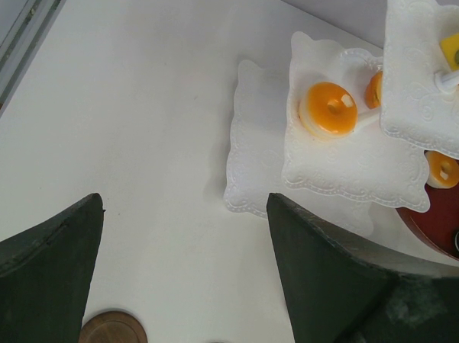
Prompt: In this picture, the donut at 328,104 is left of the gripper or right?
Response: right

Prompt: Find the left/right offset of the orange pastry at 372,91 relative to the tips of the gripper. Answer in millimetres. Leave out the unit. Positive means right.
Response: 222

Prompt: I want to know how far the donut at 328,104 is from the camera. Answer in millimetres. Leave out the unit.
Response: 368

Prompt: What is the remaining forward travel for the fingers to reach the orange pastry at 372,91? Answer in millimetres. Leave out the unit.
Response: 230

